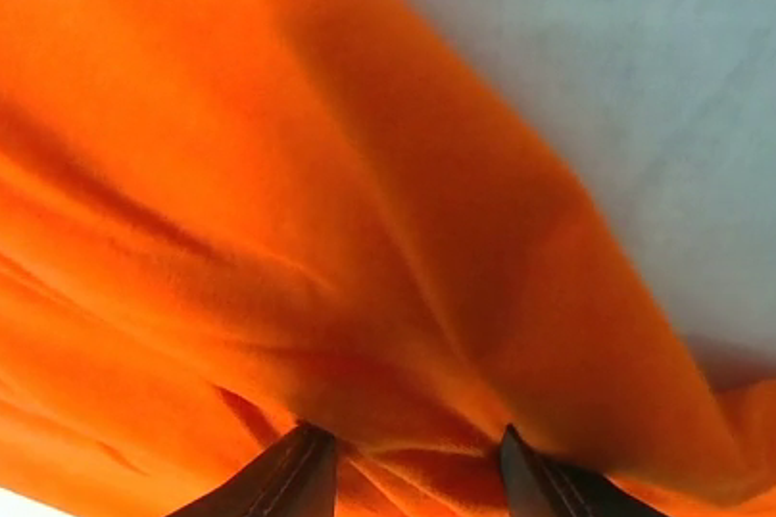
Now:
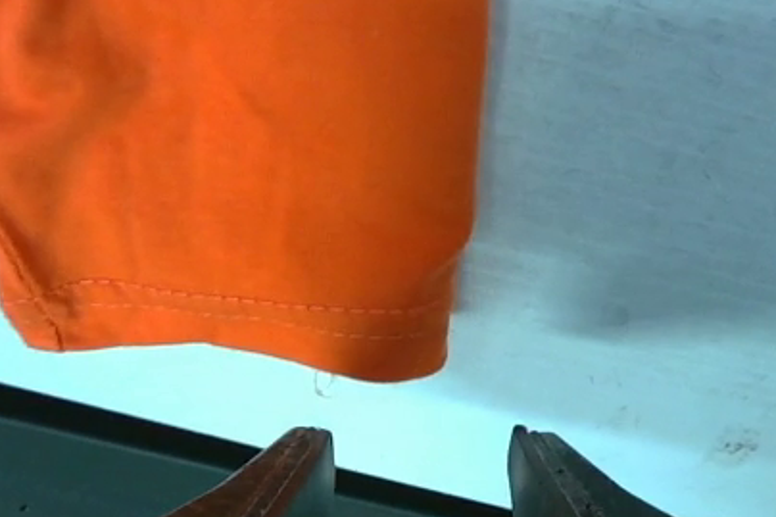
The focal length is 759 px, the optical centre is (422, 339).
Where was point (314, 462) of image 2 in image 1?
on the gripper
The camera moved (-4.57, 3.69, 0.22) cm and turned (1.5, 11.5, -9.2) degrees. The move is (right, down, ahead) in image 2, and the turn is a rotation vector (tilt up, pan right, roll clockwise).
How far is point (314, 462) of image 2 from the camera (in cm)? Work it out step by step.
In image 1: it moves with the camera, so can't triangulate
Estimated depth ~ 12.9 cm
